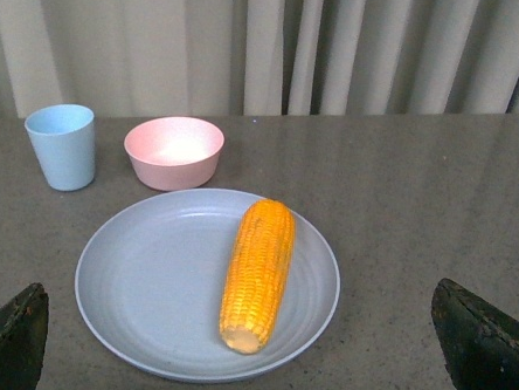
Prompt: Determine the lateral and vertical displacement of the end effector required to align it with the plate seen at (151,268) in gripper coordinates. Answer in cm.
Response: 5.4 cm left, then 21.1 cm down

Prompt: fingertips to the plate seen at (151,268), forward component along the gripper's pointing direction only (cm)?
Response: 26.2 cm

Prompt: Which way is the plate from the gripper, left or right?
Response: Left

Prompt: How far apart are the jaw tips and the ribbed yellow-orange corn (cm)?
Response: 29.5 cm

